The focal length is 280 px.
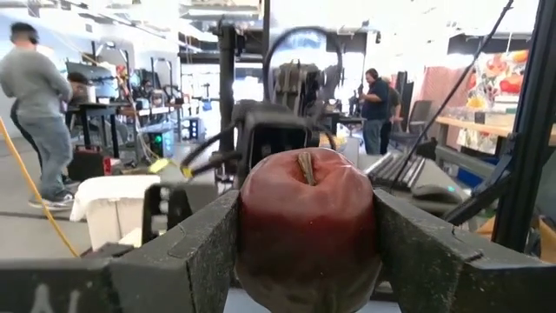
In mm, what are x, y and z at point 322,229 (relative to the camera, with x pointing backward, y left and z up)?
(-91, -14, -23)

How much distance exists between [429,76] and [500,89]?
898mm

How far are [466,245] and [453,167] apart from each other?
3.088 m

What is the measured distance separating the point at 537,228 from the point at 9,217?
3750 mm

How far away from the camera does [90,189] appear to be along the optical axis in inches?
63.60

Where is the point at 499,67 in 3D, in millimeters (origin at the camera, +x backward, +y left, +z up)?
(-3116, -2463, 1028)

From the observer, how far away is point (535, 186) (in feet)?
1.355

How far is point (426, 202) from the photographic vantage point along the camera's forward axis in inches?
29.08

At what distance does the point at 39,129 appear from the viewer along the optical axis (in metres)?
2.557

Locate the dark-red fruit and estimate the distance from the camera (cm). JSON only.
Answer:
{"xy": [306, 228], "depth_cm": 9.1}

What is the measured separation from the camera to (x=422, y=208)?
0.716 metres

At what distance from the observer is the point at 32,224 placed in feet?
8.100

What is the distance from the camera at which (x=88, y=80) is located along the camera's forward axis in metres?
3.598

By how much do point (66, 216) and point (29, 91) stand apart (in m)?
1.181

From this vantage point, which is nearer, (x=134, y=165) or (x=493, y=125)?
(x=493, y=125)

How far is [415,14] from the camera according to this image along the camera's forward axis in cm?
445.9

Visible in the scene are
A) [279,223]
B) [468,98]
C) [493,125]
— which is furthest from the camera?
[468,98]

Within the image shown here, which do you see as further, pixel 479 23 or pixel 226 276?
pixel 479 23
